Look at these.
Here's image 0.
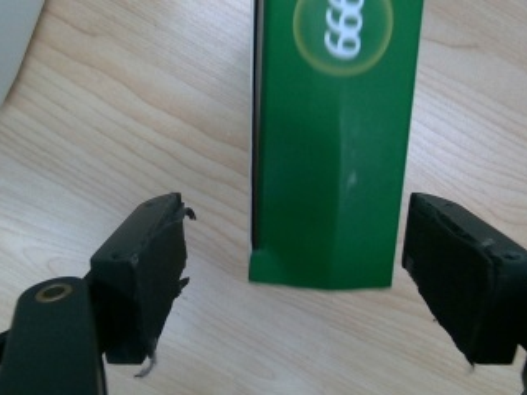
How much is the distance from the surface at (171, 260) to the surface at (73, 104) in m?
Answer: A string stretched from the surface at (171, 260) to the surface at (73, 104) would measure 0.149 metres.
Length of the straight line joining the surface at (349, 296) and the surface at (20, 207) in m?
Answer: In the real scene, the surface at (349, 296) and the surface at (20, 207) are separated by 0.199 metres, point to point.
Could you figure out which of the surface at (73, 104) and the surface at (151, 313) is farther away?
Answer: Of the surface at (73, 104) and the surface at (151, 313), the more distant from the viewpoint is the surface at (73, 104).
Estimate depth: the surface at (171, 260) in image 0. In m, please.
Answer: The estimated depth of the surface at (171, 260) in image 0 from the camera is 0.089 metres.
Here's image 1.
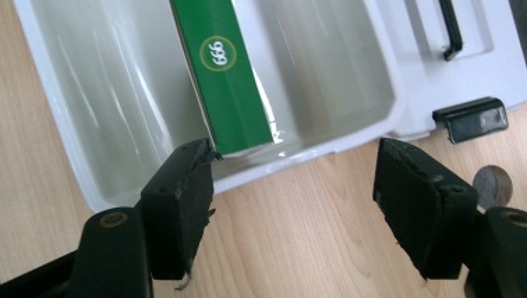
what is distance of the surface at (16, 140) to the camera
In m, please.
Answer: The photo places the surface at (16, 140) at a depth of 0.259 metres.
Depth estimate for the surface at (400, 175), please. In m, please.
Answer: From the look of it, the surface at (400, 175) is 0.085 metres from the camera.
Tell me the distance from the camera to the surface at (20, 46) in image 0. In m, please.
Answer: The photo places the surface at (20, 46) in image 0 at a depth of 0.180 metres.
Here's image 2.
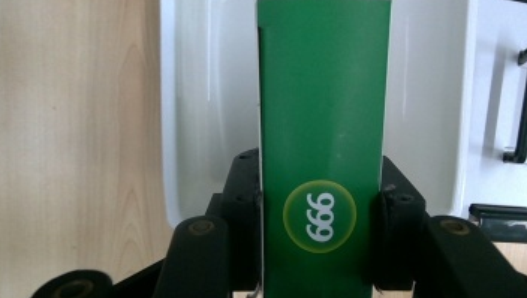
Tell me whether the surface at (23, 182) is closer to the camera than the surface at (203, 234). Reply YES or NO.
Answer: NO
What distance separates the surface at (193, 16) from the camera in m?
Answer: The camera is separated from the surface at (193, 16) by 0.288 metres.
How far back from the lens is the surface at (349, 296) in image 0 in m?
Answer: The camera is separated from the surface at (349, 296) in image 0 by 0.217 metres.
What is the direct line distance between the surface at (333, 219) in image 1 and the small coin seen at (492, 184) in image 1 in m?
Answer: distance from the surface at (333, 219) in image 1 to the small coin seen at (492, 184) in image 1 is roughly 0.185 metres
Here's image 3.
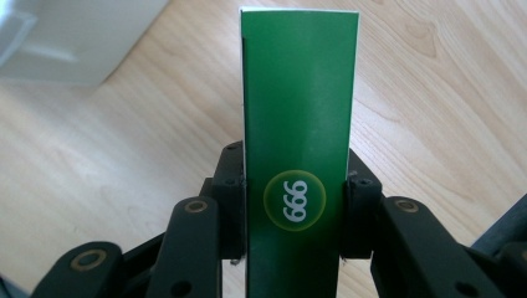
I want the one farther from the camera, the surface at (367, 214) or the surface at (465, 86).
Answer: Of the surface at (367, 214) and the surface at (465, 86), the camera is farther from the surface at (465, 86).
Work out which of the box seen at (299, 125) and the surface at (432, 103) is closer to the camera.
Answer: In the depth comparison of the box seen at (299, 125) and the surface at (432, 103), the closer one is the box seen at (299, 125).
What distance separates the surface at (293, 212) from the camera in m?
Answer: From the viewpoint of this photo, the surface at (293, 212) is 0.081 metres away.
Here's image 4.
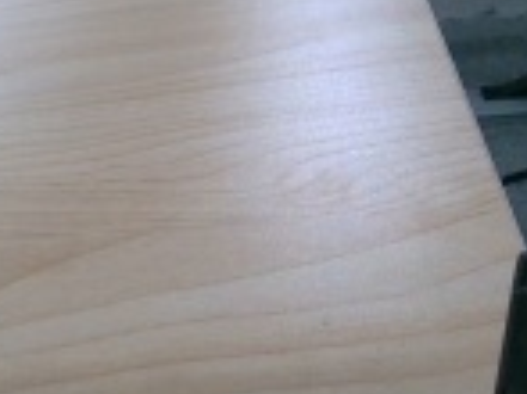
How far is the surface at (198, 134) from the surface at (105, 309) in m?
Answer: In the real scene, the surface at (198, 134) and the surface at (105, 309) are separated by 0.072 metres, point to point.
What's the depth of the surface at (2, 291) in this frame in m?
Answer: Seen from the camera, the surface at (2, 291) lies at a depth of 0.183 metres.
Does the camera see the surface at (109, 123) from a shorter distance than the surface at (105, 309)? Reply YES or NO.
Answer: NO
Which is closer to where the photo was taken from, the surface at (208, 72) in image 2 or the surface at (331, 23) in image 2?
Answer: The surface at (208, 72) in image 2 and the surface at (331, 23) in image 2 differ in depth, and the closer of them is the surface at (331, 23) in image 2.
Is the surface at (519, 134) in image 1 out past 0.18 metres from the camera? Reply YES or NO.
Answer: YES
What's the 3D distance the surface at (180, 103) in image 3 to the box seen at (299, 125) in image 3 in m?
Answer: The Euclidean distance from the surface at (180, 103) in image 3 to the box seen at (299, 125) in image 3 measures 0.176 metres.
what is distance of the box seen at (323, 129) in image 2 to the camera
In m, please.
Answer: The range from the camera to the box seen at (323, 129) in image 2 is 0.076 metres.
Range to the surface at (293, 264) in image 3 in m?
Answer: In camera coordinates, the surface at (293, 264) in image 3 has a depth of 0.084 metres.
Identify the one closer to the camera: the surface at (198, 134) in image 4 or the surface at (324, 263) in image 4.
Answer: Weighing the surface at (198, 134) in image 4 against the surface at (324, 263) in image 4 for camera distance, the nearer is the surface at (324, 263) in image 4.
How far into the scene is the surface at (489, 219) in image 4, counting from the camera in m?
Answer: Relative to the camera, the surface at (489, 219) in image 4 sits at a depth of 0.192 metres.
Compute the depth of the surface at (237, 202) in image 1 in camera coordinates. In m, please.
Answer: The depth of the surface at (237, 202) in image 1 is 0.280 metres.
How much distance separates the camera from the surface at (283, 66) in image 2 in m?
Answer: Looking through the camera, the surface at (283, 66) in image 2 is about 0.074 metres away.
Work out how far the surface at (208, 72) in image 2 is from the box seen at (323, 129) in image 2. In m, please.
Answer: From the surface at (208, 72) in image 2 to the box seen at (323, 129) in image 2 it is 0.236 metres.
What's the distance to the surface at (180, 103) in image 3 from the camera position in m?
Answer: The photo places the surface at (180, 103) in image 3 at a depth of 0.229 metres.
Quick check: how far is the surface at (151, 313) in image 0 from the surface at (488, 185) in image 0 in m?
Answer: The estimated distance from the surface at (488, 185) in image 0 to the surface at (151, 313) in image 0 is 0.205 metres.
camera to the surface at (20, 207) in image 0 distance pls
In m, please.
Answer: The surface at (20, 207) in image 0 lies at roughly 0.204 metres from the camera.
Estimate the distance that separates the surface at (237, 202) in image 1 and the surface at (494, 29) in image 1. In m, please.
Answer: Taking depth into account, the surface at (237, 202) in image 1 and the surface at (494, 29) in image 1 are 0.305 metres apart.
